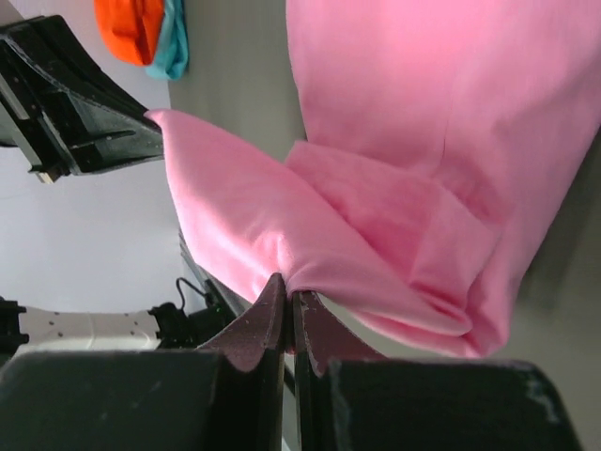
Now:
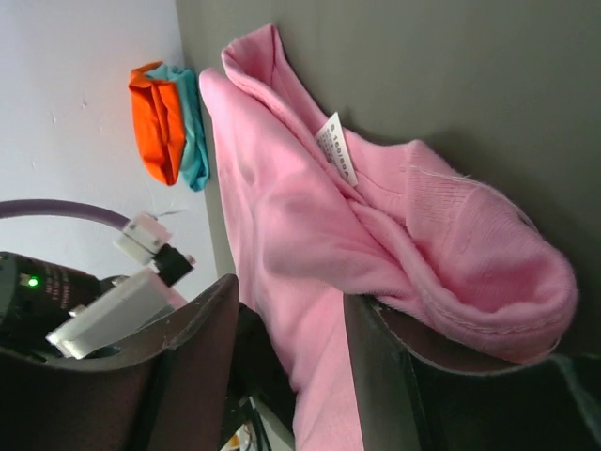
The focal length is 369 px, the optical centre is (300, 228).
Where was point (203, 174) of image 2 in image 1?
[180, 60]
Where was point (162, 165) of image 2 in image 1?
[137, 40]
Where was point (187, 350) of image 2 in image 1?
on the gripper
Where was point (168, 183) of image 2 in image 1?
[143, 62]
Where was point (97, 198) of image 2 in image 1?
hidden
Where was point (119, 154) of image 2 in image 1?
hidden
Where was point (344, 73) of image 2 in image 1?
out of view
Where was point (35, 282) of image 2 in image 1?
out of view
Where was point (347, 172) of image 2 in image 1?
out of view
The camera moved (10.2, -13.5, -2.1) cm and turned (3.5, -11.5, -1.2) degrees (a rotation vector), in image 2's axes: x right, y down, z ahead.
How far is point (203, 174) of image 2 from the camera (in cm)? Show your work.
Match in image 1: (180, 60)
Lens distortion: small
Corrected for the turn = (180, 60) rotated by (-3.5, 11.5, 1.2) degrees = (263, 91)
Disparity in y = 91 - 174 = -83 px
Pixels from centre = 91 - 228 = -137 px
Depth = (focal length * move down - pixels from centre * move ahead) / disparity = (369 * (-13.5) - (-137) * (-2.1)) / (-83) = (-4981.5 - 287.7) / (-83) = -5269.2 / (-83) = 63.5 cm
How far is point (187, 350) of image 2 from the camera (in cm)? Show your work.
Match in image 1: it moves with the camera, so can't triangulate
Depth by eye: about 7.7 cm
